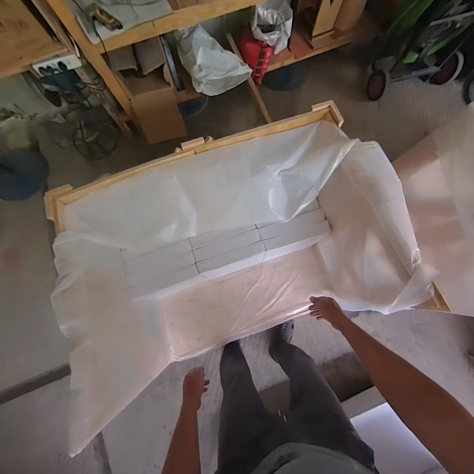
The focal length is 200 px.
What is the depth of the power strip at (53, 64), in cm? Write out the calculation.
Edges: (33, 69), (81, 59)
Actual size ≈ 23.4 cm
Size in pixels = sqrt((81 - 33)^2 + (69 - 59)^2) = 49 px
Distance = focal length * actual size / size in pixels = 200 * 23.4 / 49 = 95.5 cm
